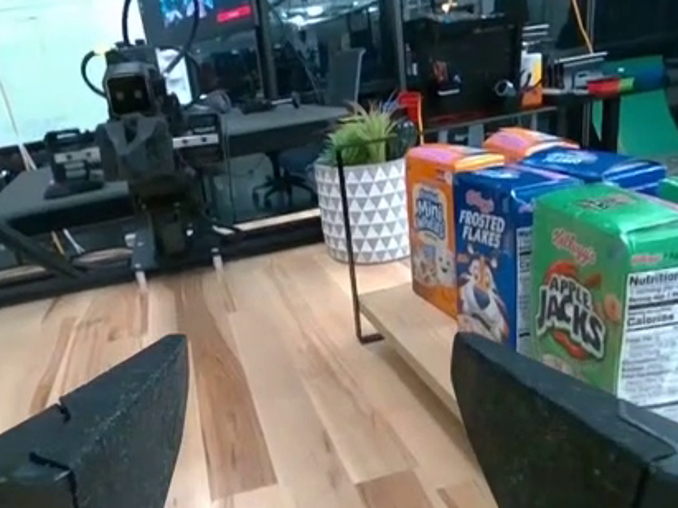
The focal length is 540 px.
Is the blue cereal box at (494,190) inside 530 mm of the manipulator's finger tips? Yep
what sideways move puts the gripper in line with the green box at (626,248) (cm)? 12.7 cm right
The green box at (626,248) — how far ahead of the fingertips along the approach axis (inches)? 4.0 in
